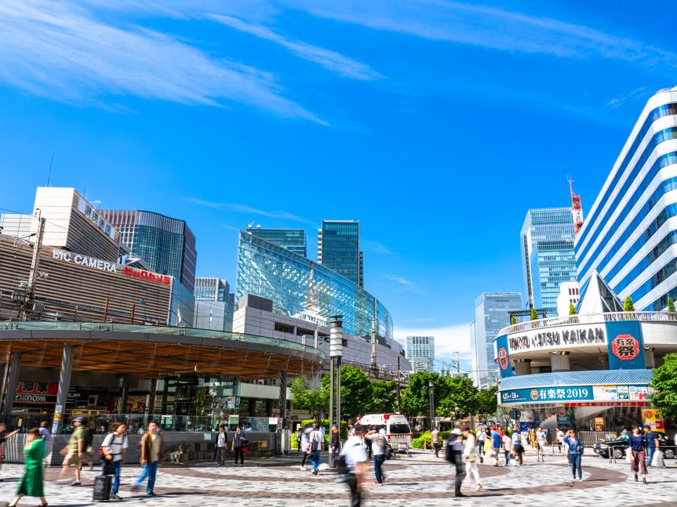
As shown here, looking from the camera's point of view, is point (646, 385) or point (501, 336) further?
point (501, 336)

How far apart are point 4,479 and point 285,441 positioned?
16.0 meters

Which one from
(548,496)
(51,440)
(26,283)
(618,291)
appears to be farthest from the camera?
(618,291)

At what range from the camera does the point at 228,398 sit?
41.0 m

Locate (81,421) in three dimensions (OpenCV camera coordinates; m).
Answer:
(-7.95, 5.20, 17.34)

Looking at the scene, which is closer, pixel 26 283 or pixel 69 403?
pixel 69 403

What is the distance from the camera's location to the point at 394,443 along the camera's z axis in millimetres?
34167

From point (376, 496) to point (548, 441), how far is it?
3597cm

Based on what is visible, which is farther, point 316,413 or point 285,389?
point 316,413

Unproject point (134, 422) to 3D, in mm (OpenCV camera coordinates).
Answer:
(-8906, 7406, 24401)

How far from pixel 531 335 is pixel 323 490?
3518 cm

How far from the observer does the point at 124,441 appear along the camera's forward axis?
14217mm

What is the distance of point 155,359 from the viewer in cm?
3082

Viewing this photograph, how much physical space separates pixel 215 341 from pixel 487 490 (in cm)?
1395

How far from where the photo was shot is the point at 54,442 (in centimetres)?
2155

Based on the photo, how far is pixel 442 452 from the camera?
34.8 meters

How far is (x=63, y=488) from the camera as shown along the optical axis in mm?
15312

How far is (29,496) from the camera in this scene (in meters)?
12.4

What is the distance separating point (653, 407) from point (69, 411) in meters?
38.1

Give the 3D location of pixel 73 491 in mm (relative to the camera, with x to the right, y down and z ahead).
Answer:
(-6941, 6248, 14666)

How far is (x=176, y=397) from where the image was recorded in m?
42.4

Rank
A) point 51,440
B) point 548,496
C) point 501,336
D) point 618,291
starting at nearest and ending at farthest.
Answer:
point 548,496, point 51,440, point 501,336, point 618,291

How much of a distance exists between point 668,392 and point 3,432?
37.6 metres
